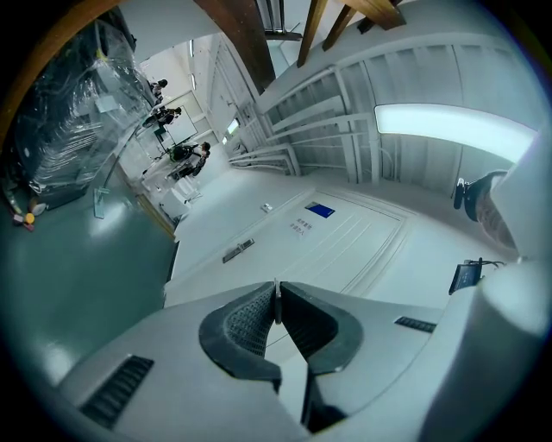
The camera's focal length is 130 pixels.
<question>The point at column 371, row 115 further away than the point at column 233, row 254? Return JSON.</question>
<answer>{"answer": false}</answer>
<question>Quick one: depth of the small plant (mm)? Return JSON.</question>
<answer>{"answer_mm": null}</answer>
